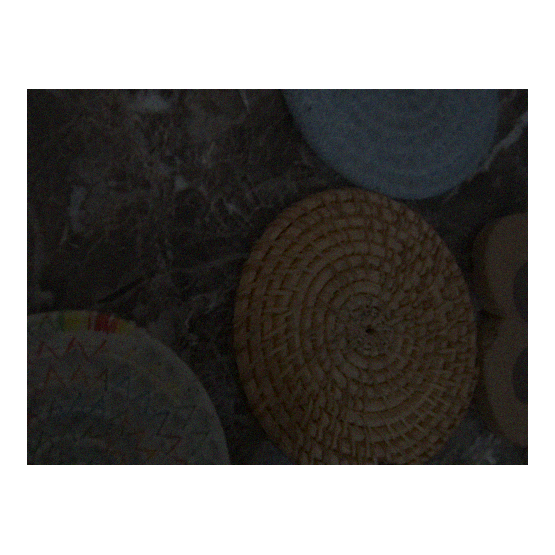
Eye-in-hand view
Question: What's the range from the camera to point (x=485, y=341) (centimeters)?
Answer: 16.3 cm

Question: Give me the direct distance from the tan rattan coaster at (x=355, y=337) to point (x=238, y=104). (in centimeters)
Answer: 9.7 cm

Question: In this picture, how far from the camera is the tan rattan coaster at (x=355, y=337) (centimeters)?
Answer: 13.7 cm

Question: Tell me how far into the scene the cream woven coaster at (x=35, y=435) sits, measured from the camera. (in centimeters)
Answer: 8.5 cm

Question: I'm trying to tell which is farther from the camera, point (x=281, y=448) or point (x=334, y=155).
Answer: point (x=334, y=155)

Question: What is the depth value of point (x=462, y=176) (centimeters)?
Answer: 16.8 cm

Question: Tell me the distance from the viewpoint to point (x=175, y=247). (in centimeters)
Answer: 11.8 cm

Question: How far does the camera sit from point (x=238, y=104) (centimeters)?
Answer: 13.7 cm

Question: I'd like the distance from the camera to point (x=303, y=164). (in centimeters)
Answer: 14.5 cm

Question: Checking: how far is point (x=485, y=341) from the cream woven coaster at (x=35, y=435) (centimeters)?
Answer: 17.6 cm

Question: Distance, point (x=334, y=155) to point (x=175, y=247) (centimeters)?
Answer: 7.3 cm

